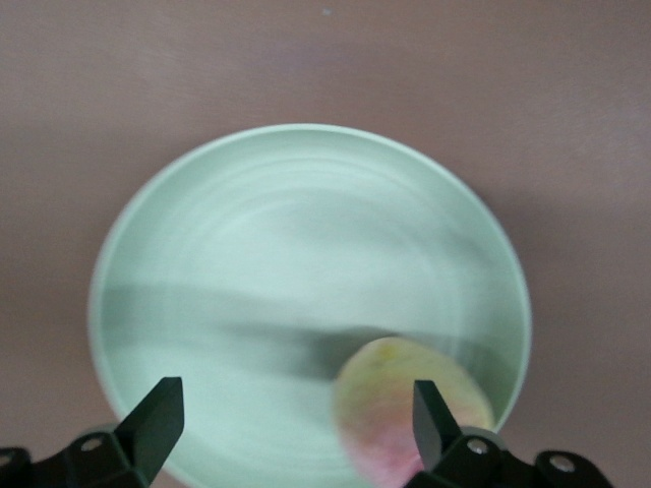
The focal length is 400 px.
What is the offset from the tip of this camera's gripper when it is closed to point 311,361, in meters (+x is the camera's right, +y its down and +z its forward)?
(0.001, 0.009, 0.070)

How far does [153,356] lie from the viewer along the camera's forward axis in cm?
22.8

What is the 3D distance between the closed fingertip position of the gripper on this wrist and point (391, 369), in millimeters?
55

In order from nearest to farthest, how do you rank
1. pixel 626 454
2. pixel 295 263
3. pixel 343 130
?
pixel 343 130 < pixel 295 263 < pixel 626 454

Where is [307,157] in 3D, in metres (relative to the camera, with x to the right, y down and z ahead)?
(-0.010, -0.045, 0.202)

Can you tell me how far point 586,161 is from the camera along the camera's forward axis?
0.673 feet

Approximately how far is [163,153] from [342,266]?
115mm

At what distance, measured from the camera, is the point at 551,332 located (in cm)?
23.0

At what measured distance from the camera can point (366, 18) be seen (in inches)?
7.56

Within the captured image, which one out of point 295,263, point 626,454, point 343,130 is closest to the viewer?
point 343,130

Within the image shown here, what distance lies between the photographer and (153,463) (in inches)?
4.87

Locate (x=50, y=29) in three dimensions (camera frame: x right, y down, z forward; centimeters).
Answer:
(-14.1, -10.9, 19.8)

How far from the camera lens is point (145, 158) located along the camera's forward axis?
212mm

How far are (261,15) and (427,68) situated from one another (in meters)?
0.086

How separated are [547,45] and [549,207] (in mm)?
82

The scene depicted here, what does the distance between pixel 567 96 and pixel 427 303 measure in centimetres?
12.9

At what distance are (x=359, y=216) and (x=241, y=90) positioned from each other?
0.293 ft

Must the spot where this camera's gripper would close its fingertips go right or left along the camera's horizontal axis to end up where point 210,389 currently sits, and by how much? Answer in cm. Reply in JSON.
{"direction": "left", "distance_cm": 6.1}

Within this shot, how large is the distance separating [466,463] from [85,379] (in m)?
0.243

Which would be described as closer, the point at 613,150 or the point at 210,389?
the point at 613,150

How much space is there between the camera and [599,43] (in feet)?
0.627

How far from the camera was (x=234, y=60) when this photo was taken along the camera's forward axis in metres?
0.199

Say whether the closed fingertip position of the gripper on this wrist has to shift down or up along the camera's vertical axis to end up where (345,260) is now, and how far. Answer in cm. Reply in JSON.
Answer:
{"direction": "up", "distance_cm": 5.1}

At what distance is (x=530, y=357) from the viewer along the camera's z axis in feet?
0.770

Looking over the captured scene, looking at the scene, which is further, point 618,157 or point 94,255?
point 94,255

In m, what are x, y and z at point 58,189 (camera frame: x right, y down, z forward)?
(-0.151, -0.031, 0.218)
